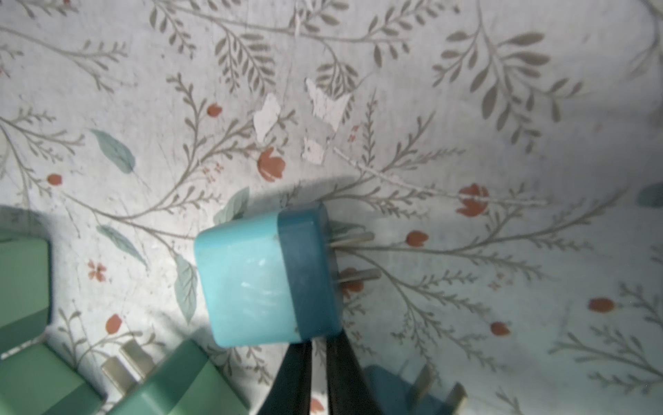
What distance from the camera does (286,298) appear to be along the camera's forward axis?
0.243 feet

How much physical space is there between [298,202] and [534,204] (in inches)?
3.63

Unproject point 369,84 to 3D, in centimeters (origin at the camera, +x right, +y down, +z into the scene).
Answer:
(1.8, -4.4, 9.2)

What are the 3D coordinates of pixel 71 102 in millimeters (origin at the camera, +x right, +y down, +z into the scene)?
(-117, -44, 108)

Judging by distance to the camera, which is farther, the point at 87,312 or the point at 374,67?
the point at 87,312

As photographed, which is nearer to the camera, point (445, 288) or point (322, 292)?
point (322, 292)

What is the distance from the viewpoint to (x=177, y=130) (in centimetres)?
10.3

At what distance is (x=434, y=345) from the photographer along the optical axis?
0.098m

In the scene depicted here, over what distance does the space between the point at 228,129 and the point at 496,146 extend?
0.108m

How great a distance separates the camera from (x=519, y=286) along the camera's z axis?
0.092m

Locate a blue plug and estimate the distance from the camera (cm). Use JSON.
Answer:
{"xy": [266, 276], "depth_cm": 7.4}

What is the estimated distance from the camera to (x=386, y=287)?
3.88 inches

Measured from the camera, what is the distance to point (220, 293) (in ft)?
0.255

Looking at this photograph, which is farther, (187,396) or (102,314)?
(102,314)

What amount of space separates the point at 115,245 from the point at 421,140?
0.481 feet

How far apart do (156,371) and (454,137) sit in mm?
143

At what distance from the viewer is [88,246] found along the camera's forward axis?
0.113m

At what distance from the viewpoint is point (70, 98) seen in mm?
107
